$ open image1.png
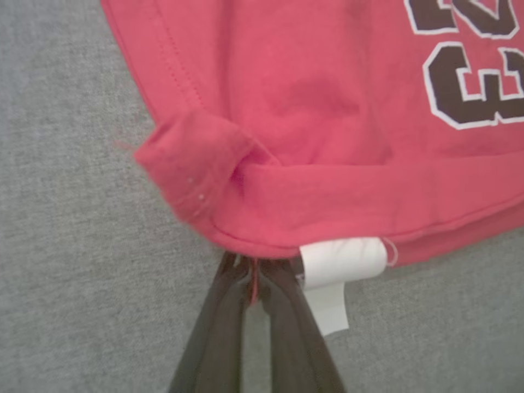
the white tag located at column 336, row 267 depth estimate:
8 cm.
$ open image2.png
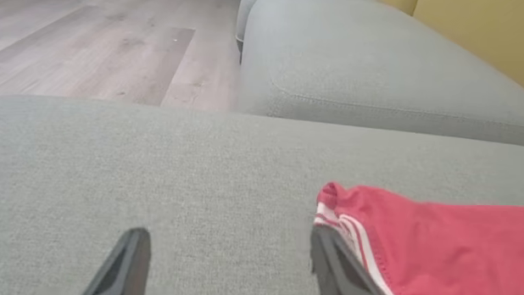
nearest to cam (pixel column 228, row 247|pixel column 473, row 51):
Pixel column 228, row 247.
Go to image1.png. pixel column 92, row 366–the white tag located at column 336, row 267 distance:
9 cm.
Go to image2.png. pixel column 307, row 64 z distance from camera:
78 cm.
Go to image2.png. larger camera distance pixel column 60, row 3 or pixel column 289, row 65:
Pixel column 60, row 3.
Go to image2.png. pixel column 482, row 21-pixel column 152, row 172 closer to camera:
Pixel column 152, row 172.
